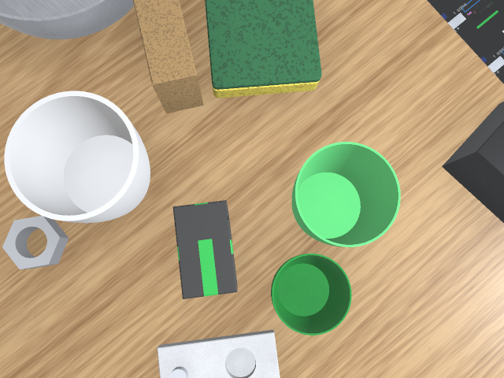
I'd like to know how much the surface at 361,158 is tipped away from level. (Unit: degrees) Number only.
86
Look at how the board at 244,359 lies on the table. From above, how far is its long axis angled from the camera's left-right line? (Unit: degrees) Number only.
7
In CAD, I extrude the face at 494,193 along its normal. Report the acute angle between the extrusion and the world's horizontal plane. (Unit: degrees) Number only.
0
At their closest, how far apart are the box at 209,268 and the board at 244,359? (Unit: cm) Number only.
3
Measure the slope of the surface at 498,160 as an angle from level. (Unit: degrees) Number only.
0
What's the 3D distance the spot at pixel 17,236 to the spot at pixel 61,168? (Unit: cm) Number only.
5
